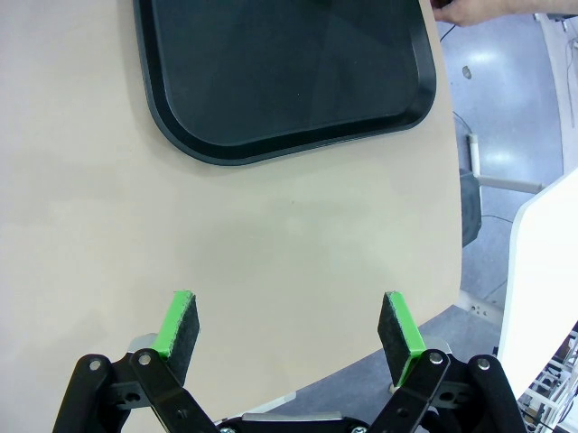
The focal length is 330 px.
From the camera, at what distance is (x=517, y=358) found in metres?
0.572

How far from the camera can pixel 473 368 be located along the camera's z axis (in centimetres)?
8.2

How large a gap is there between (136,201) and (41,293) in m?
0.108

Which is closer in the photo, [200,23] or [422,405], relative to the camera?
[422,405]

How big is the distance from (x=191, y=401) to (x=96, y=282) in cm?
18.5

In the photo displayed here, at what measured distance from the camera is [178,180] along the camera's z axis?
0.226 metres

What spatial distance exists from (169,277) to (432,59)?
12.54 inches

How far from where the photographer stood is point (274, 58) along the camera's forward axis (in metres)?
0.231

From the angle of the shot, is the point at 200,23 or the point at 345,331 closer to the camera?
the point at 200,23

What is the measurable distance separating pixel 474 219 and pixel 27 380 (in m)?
1.237

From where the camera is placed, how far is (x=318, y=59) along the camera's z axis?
0.804 ft

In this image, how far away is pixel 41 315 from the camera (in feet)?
0.641

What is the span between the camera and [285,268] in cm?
27.4

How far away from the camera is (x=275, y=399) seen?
0.301 meters

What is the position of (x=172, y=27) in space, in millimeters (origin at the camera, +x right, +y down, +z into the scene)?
(-86, -143, 196)

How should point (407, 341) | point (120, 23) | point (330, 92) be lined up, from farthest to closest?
point (330, 92) > point (120, 23) > point (407, 341)

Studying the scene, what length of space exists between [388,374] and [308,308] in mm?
1604

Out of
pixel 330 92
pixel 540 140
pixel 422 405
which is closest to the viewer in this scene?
pixel 422 405

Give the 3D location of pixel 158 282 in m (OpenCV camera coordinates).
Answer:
(-0.100, 0.044, 0.232)

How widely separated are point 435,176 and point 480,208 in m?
0.892

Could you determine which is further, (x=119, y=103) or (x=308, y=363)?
(x=308, y=363)

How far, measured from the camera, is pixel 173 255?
0.234m

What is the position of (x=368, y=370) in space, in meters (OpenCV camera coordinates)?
(0.405, 0.757, 1.544)
